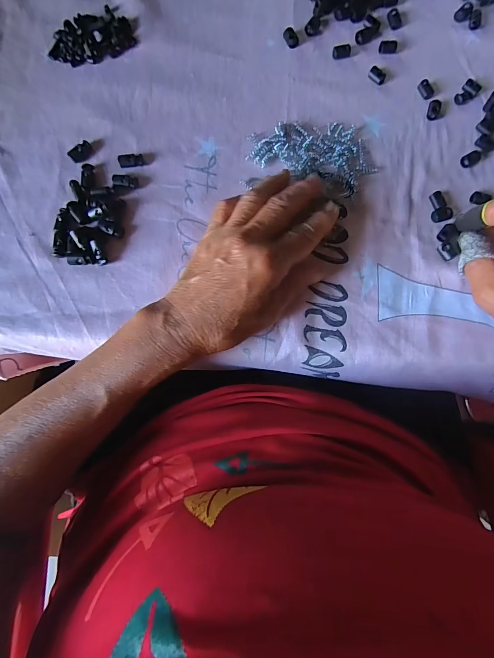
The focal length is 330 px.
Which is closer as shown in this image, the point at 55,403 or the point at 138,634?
the point at 138,634

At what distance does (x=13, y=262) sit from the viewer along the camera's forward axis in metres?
0.272

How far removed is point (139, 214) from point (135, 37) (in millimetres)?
172

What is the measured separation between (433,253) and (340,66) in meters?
0.194

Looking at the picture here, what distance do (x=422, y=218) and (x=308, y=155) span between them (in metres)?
0.114

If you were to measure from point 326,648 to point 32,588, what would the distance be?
0.240 metres

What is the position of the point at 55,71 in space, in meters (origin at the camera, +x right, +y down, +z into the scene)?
(-0.172, -0.232, 0.296)

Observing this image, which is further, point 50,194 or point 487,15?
point 487,15

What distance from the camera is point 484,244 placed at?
0.845 feet

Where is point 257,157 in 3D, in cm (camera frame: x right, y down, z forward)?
(0.9, -15.1, 28.9)

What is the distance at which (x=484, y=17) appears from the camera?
0.311 meters

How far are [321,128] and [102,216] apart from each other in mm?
206

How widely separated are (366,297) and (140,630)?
253mm

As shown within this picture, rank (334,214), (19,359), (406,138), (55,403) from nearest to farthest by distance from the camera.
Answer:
1. (55,403)
2. (334,214)
3. (406,138)
4. (19,359)

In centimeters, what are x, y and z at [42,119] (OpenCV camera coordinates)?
(-18.1, -18.6, 29.1)

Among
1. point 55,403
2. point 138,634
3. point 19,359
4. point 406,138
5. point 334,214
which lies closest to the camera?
point 138,634

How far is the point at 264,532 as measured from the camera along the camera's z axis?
0.528ft

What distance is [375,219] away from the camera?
0.287 metres

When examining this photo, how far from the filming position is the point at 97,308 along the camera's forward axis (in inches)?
10.65

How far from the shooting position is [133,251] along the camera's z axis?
0.277 metres

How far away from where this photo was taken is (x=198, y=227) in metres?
0.283

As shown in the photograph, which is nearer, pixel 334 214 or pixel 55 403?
pixel 55 403

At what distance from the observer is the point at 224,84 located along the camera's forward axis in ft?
0.985
